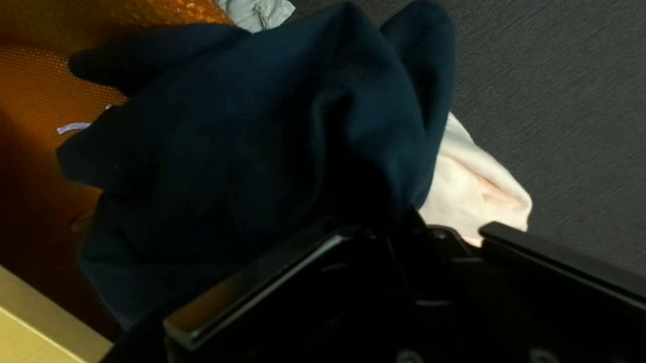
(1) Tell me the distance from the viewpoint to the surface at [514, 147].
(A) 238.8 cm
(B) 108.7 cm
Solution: (B)
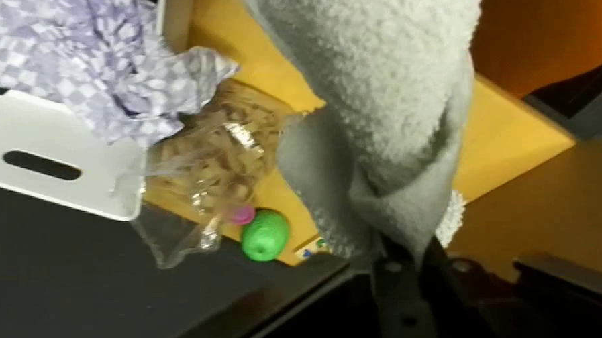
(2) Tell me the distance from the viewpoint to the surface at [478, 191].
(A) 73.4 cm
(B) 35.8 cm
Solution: (A)
